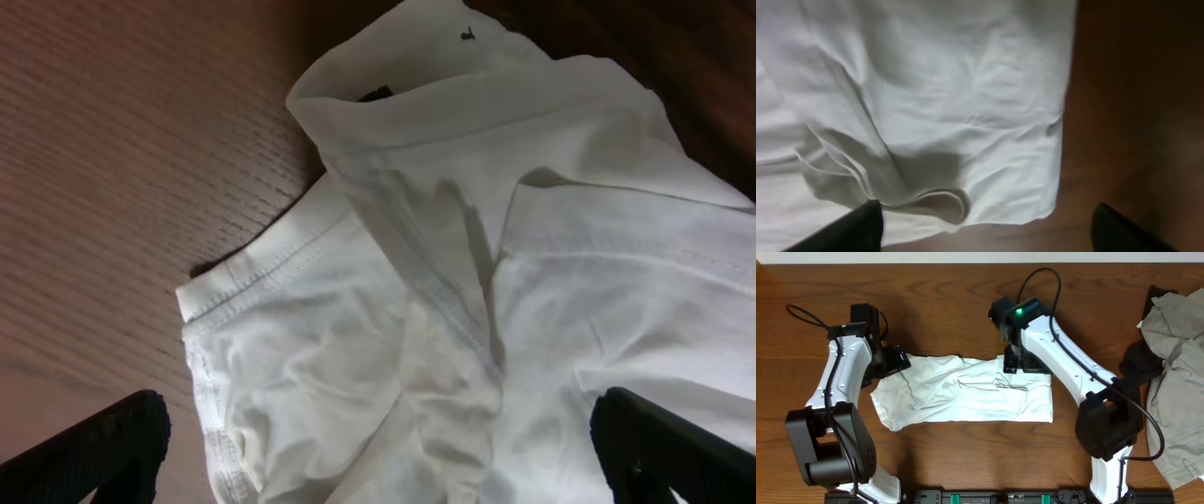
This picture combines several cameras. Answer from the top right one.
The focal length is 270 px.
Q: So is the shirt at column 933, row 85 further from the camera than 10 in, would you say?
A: No.
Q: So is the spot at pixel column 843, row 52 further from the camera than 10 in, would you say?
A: No.
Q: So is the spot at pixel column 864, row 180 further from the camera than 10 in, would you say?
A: No.
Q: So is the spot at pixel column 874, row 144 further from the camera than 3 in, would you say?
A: Yes.
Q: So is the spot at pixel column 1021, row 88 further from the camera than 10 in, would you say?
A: No.
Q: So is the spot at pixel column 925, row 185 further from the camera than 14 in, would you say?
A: No.
